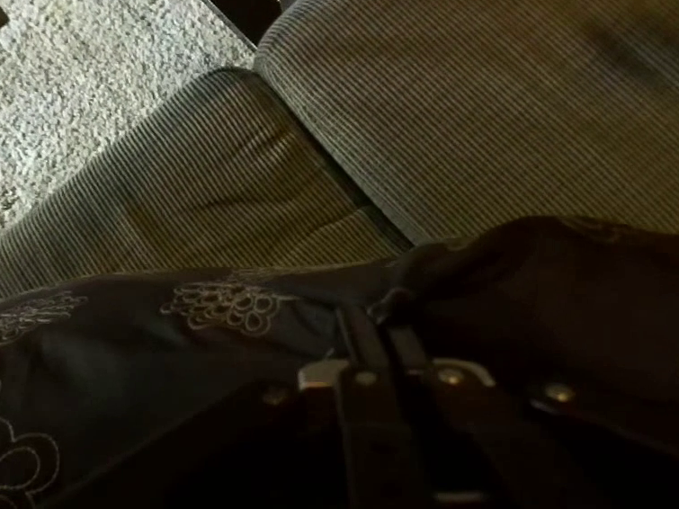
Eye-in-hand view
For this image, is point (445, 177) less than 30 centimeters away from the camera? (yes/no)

no

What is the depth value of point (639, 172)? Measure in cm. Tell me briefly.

About 62 centimeters from the camera.

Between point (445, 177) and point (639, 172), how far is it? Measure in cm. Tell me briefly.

Roughly 16 centimeters in a straight line.

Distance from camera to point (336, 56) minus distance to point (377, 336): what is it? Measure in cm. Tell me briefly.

Something like 50 centimeters.

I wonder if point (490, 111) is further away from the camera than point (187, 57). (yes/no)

no

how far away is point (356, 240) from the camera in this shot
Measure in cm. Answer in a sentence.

Point (356, 240) sits about 64 centimeters away.

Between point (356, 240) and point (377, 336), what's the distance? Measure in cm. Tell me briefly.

About 49 centimeters apart.

